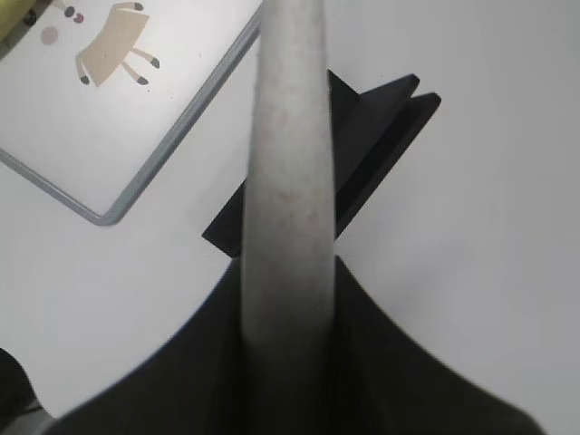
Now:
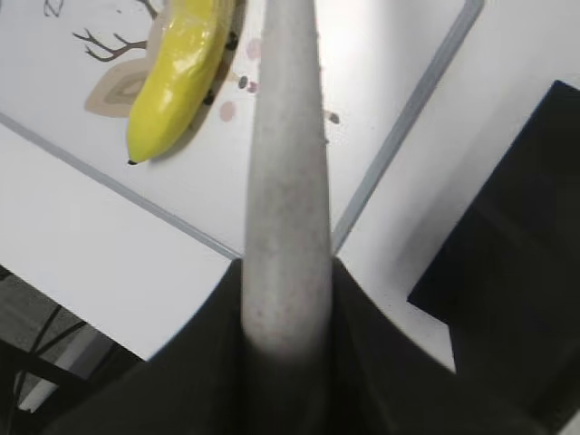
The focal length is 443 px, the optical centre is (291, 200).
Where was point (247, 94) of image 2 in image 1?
[73, 24]
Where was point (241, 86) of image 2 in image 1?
[67, 15]
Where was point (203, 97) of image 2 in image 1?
[23, 15]
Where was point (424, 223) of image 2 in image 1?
[222, 171]
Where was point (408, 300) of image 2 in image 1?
[200, 237]
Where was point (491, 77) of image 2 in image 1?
hidden
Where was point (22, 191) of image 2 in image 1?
out of view
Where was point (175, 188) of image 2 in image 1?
out of view
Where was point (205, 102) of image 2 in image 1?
[24, 21]
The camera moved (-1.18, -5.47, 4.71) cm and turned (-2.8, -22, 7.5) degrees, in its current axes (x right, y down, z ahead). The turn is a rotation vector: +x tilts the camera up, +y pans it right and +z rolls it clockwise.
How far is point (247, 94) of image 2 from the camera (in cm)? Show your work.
Match in image 1: (73, 24)
Lens distortion: small
Without the rotation = (73, 24) rotated by (2.8, 22, -7.5) degrees = (236, 36)
Disparity in y = 36 − 94 = -58 px
Pixels from centre = 36 − 200 = -164 px
Depth = (focal length × move down − pixels from centre × move ahead) / disparity = (443 × (-5.47) − (-164) × 4.71) / (-58) = (-2423.21 − (-772.44)) / (-58) = -1650.77 / (-58) = 28.5 cm
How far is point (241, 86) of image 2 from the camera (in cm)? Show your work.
Match in image 1: (67, 15)
Lens distortion: small
Without the rotation = (67, 15) rotated by (2.8, 22, -7.5) degrees = (230, 29)
Disparity in y = 29 − 86 = -57 px
Pixels from centre = 29 − 200 = -171 px
Depth = (focal length × move down − pixels from centre × move ahead) / disparity = (443 × (-5.47) − (-171) × 4.71) / (-57) = (-2423.21 − (-805.41)) / (-57) = -1617.8 / (-57) = 28.4 cm
